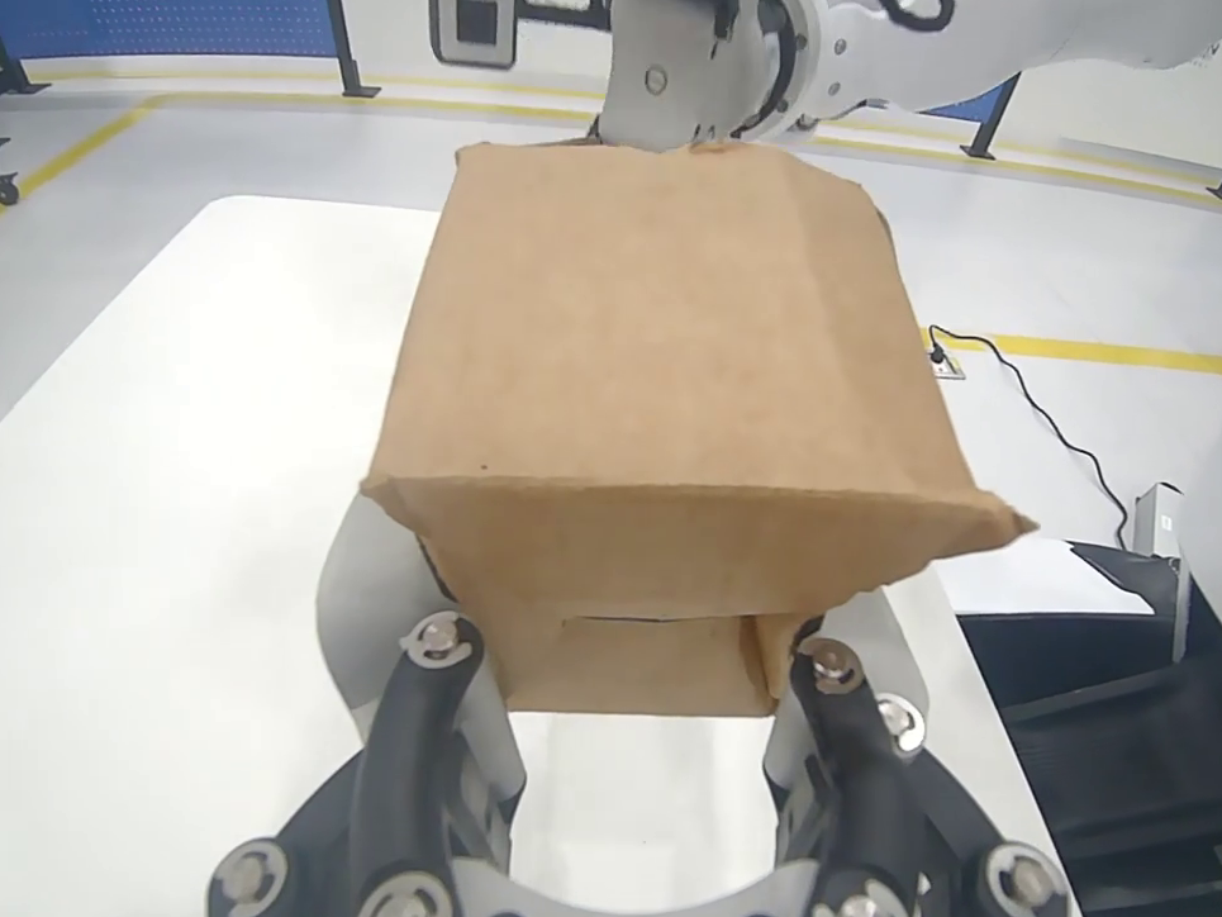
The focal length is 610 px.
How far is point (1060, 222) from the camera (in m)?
2.430
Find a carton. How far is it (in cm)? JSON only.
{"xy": [666, 369], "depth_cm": 7.7}
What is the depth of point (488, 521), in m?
0.073
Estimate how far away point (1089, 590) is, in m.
0.695
